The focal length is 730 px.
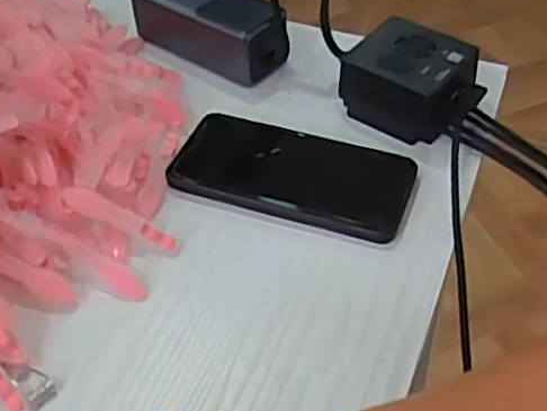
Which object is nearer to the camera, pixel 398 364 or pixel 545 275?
pixel 398 364

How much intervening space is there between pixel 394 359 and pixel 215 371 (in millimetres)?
96

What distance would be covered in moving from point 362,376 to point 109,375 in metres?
0.134

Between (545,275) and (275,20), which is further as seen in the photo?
(545,275)

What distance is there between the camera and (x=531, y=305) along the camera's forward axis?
1394 millimetres

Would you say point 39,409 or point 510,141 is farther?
point 510,141

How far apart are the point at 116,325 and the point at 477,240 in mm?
1167

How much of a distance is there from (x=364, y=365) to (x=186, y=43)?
0.319 metres

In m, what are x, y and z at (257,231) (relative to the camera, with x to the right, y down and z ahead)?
(-0.010, 0.016, 0.471)

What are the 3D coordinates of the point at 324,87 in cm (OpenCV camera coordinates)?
(4.1, -9.4, 57.2)

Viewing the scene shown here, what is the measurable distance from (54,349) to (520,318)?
44.78 inches

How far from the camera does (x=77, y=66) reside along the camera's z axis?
0.548 metres

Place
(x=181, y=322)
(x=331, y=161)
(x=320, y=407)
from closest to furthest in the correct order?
1. (x=320, y=407)
2. (x=181, y=322)
3. (x=331, y=161)

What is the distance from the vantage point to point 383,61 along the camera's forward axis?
1.691 feet

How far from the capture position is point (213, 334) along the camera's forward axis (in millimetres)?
411

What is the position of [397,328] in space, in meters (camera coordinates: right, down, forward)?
(0.070, 0.068, 0.410)

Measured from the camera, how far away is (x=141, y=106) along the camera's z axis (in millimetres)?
538

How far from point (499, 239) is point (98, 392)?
3.954ft

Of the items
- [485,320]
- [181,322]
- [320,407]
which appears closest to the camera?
[320,407]

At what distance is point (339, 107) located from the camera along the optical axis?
55.1cm

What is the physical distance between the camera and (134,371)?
398mm

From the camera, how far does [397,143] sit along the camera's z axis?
1.696 ft

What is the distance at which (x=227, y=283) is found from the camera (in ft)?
1.429
